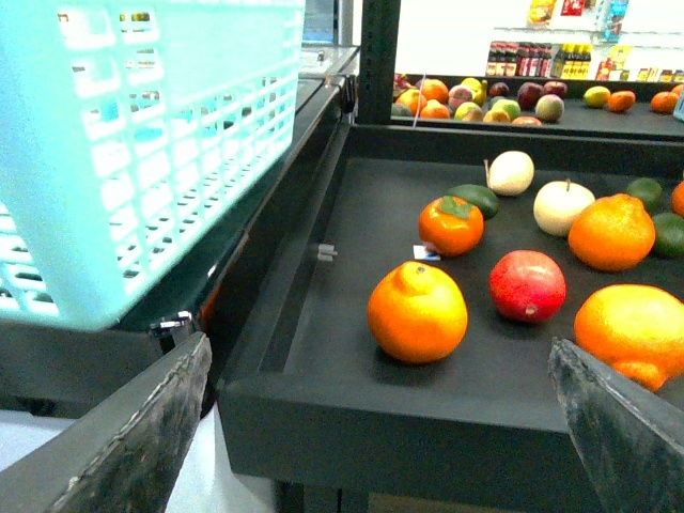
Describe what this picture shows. A gripper's two grey fingers reach toward a black display tray holding assorted fruit, with a pale teal plastic basket on the left and more fruit and bottles in the background.
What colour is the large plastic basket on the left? Pale teal
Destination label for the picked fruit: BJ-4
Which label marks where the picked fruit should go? BJ-4
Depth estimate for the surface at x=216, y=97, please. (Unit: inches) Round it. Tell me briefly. Close to 10 inches.
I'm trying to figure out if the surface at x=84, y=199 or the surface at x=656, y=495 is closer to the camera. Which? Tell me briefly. Closer: the surface at x=656, y=495
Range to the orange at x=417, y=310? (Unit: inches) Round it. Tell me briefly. Looks like 15 inches.
